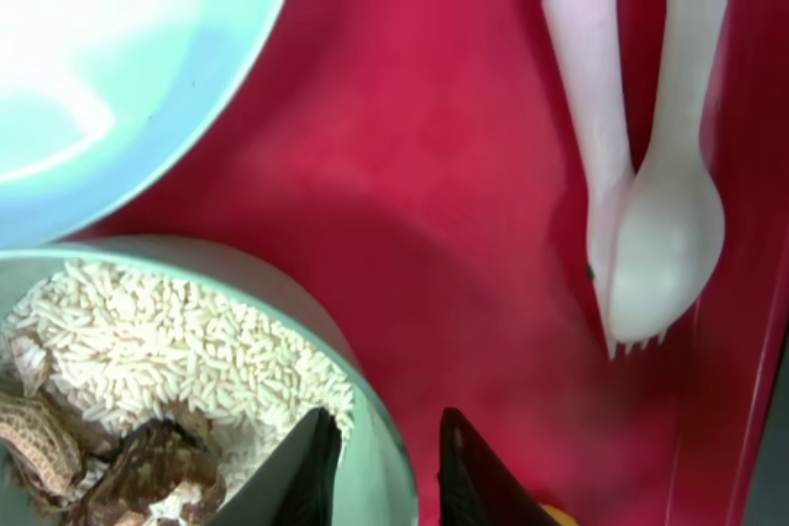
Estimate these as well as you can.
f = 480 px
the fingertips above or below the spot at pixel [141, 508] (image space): above
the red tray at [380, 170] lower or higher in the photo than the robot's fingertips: higher
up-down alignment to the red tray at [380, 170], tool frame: up 4 centimeters
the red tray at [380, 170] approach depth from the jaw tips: 4 centimeters
